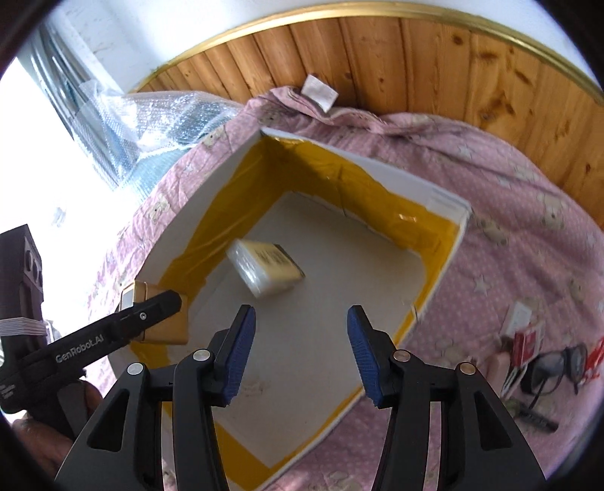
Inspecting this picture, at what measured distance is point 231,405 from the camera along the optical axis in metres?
0.229

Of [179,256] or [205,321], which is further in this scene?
[205,321]

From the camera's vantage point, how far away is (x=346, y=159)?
0.188m

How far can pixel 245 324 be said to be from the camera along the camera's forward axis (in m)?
0.103

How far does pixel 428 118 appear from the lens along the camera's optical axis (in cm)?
25.8

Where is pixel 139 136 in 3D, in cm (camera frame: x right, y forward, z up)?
(-54.0, 57.8, 38.4)

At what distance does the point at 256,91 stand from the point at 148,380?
565 millimetres

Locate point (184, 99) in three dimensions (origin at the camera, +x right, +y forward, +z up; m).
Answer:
(-0.322, 0.495, 0.421)

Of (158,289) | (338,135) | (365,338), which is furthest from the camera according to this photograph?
(338,135)

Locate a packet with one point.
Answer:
(266,270)

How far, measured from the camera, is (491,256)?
8.31 inches

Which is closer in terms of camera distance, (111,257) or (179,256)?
(179,256)

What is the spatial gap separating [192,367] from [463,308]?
259 millimetres

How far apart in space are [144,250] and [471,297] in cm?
54.3

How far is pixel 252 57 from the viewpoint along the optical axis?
0.348 metres

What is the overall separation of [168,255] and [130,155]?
0.797 meters

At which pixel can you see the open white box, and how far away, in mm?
[444,198], 144 mm

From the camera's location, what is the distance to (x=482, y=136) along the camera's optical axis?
0.220m

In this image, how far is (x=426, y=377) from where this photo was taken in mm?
62
